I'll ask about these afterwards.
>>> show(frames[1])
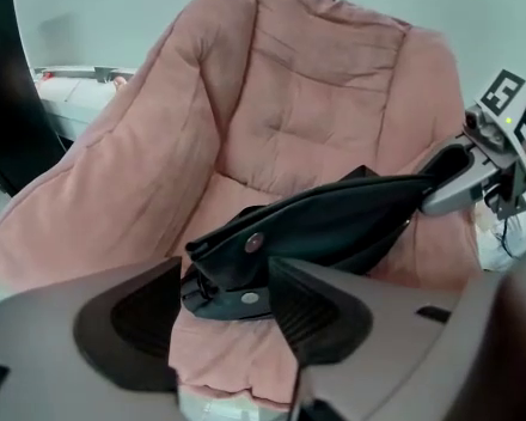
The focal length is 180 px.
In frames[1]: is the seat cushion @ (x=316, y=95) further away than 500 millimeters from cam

no

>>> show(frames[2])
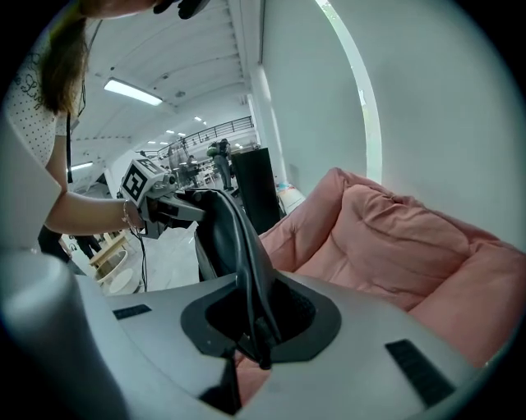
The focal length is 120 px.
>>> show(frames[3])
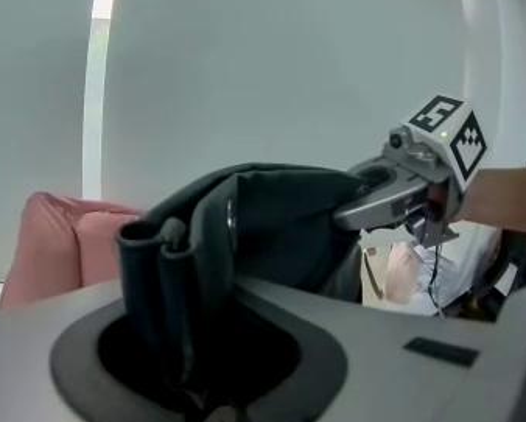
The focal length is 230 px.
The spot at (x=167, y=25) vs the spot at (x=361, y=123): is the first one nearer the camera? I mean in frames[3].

yes

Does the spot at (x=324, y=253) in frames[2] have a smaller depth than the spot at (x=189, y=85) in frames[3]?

yes

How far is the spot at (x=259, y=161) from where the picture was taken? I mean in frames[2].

1242 millimeters

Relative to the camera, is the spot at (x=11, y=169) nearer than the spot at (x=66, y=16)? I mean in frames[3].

no

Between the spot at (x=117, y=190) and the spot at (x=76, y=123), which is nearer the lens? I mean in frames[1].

the spot at (x=117, y=190)

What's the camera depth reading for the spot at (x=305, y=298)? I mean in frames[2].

66 millimeters

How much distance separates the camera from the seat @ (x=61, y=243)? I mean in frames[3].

392 millimeters

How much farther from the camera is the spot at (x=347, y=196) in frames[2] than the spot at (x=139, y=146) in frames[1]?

186 millimeters

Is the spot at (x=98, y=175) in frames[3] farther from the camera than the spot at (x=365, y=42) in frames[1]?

yes

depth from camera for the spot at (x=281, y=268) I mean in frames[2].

515 millimeters

